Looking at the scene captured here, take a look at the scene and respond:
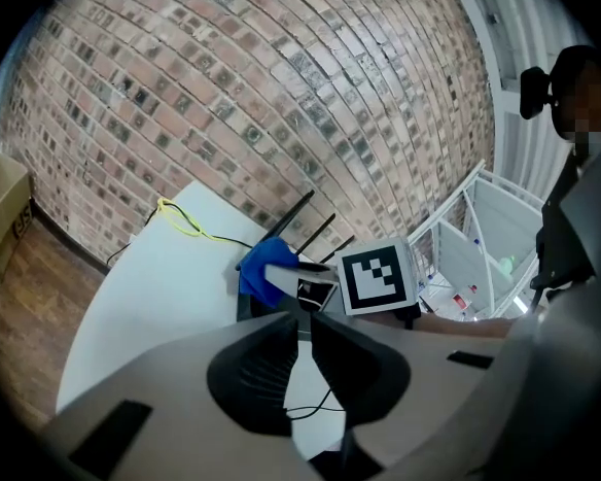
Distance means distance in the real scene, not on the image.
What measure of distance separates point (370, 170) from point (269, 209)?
1.384ft

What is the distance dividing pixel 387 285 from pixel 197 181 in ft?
1.783

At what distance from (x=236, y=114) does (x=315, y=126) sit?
0.237m

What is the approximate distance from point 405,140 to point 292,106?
473 millimetres

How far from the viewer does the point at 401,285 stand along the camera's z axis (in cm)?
12.2

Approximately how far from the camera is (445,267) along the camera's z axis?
1.077 m

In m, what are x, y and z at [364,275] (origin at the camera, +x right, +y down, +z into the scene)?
(0.060, 0.033, 0.137)

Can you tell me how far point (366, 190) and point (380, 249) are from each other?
54.3 centimetres

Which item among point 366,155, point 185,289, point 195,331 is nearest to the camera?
point 195,331

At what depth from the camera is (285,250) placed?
9.63 inches

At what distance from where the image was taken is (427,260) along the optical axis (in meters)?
1.165

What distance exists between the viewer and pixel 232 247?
0.363m

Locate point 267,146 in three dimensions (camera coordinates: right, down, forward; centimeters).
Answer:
(-10.2, -28.1, 41.7)

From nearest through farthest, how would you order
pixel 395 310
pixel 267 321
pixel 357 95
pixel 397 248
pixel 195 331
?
pixel 267 321 → pixel 397 248 → pixel 395 310 → pixel 195 331 → pixel 357 95

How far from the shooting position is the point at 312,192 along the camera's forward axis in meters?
0.334

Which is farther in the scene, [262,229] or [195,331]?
[262,229]

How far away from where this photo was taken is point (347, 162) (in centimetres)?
50.1

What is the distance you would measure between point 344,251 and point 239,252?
0.298 m

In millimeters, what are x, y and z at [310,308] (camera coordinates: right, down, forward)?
(12, 86, 188)

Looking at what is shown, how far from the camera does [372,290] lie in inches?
5.23

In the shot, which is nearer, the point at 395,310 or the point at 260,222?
the point at 395,310

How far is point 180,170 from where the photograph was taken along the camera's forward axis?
387mm

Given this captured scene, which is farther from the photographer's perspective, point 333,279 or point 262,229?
point 262,229
